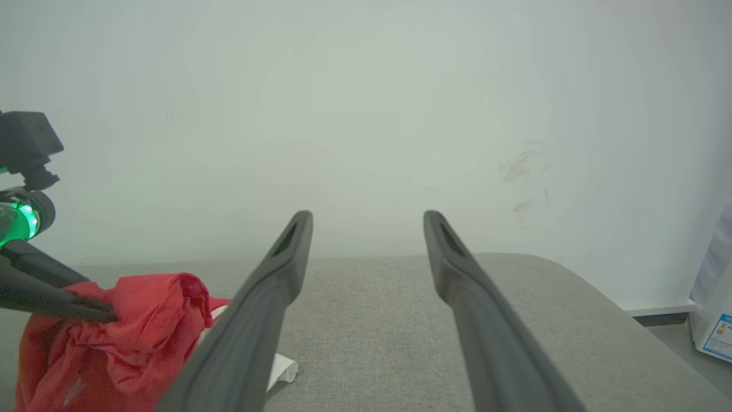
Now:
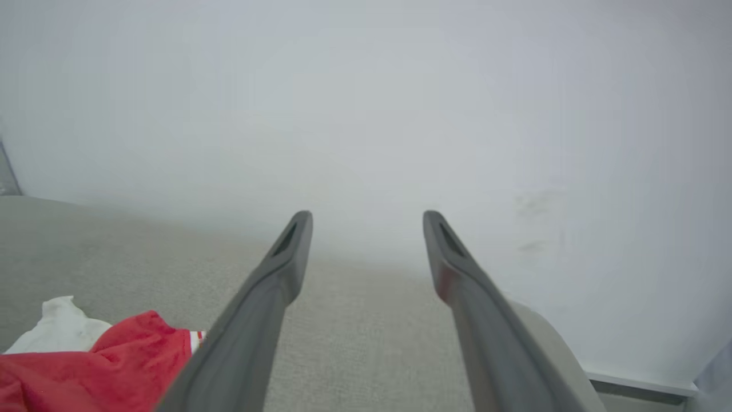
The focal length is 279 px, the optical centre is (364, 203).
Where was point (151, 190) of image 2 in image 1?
[146, 237]
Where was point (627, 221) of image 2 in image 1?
[595, 166]
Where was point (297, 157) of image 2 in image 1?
[293, 171]
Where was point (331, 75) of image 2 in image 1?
[313, 89]
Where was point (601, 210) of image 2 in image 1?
[571, 161]
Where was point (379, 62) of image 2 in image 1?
[355, 70]
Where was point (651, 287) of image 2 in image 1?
[629, 220]
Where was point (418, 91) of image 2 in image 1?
[394, 88]
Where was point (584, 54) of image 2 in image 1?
[526, 32]
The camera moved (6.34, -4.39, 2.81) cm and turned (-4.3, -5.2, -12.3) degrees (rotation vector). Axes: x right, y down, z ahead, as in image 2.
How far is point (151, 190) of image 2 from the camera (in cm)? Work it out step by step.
In image 1: (146, 237)
Lens distortion: small
With the camera's turn undone = (146, 237) rotated by (4.3, 5.2, 12.3) degrees = (184, 173)
Shift in x = 184 − 151 = 33 px
Pixels from centre = 184 − 364 = -180 px
Depth = (focal length × move right − pixels from centre × move ahead) / shift = (279 × 6.34 − (-180) × 2.81) / 33 = (1768.86 − (-505.8)) / 33 = 2274.66 / 33 = 68.9 cm
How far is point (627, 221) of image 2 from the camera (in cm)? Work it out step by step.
In image 1: (595, 166)
Lens distortion: too large to triangulate
Estimated depth ≈ 51.6 cm
